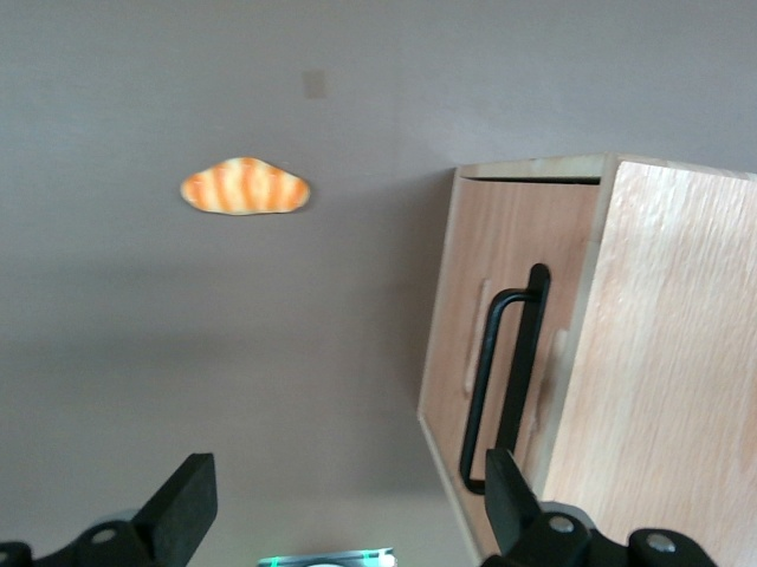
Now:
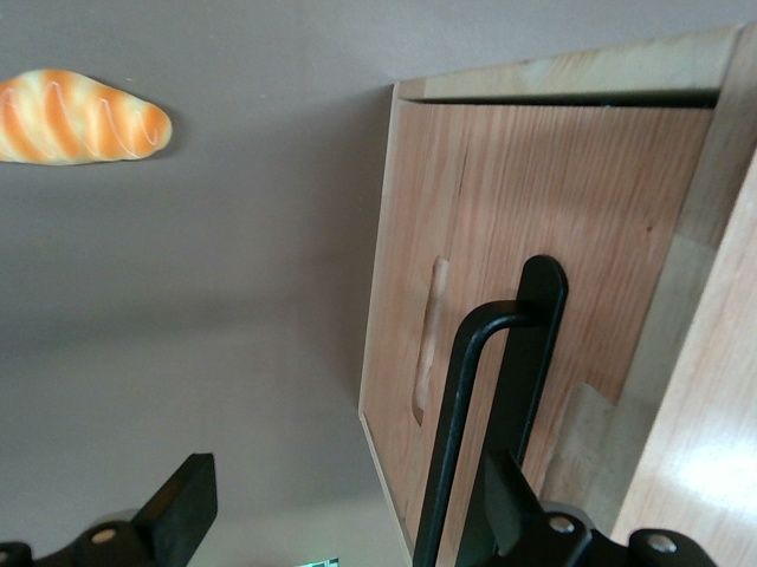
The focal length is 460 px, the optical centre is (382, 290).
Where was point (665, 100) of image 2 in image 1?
[587, 181]
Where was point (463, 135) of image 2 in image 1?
[500, 200]
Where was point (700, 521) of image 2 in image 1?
[618, 400]
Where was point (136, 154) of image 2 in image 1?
[285, 209]
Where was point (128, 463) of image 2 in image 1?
[243, 435]
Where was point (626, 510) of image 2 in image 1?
[572, 384]
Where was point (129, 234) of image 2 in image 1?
[270, 262]
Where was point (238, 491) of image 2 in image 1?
[319, 472]
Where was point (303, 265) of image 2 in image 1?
[385, 291]
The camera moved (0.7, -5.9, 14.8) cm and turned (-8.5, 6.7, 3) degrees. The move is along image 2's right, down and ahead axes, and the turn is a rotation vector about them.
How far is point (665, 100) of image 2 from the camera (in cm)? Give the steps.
Match in image 1: (587, 181)
Lens distortion: small
Without the rotation = (587, 181) rotated by (8.5, -6.7, -3) degrees = (526, 103)
Shift in x = 526 - 665 = -139 px
Pixels from centre = 526 - 382 = 144 px
Depth = (focal length * move right - pixels from centre * move ahead) / shift = (460 * 0.7 - 144 * 14.8) / (-139) = (322 - 2131.2) / (-139) = -1809.2 / (-139) = 13.0 cm
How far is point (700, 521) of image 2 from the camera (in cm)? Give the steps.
Match in image 1: (618, 400)
Lens distortion: small
Without the rotation = (618, 400) rotated by (8.5, -6.7, -3) degrees = (553, 316)
Shift in y = 316 - 521 = -205 px
Pixels from centre = 316 - 290 = 26 px
Depth = (focal length * move down - pixels from centre * move ahead) / shift = (460 * (-5.9) - 26 * 14.8) / (-205) = (-2714 - 384.8) / (-205) = -3098.8 / (-205) = 15.1 cm
